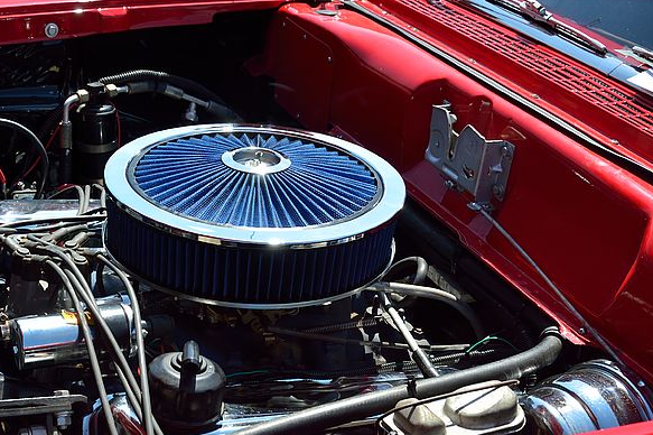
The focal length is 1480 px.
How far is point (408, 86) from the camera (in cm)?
208.1
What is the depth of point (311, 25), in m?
2.294
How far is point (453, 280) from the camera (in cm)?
198.0
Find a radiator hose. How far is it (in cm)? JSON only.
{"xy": [364, 408], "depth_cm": 165.2}
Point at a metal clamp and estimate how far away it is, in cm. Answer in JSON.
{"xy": [468, 158], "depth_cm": 197.8}
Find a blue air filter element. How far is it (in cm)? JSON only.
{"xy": [251, 214], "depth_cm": 175.7}
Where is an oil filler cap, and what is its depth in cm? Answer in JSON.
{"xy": [186, 389], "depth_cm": 165.3}
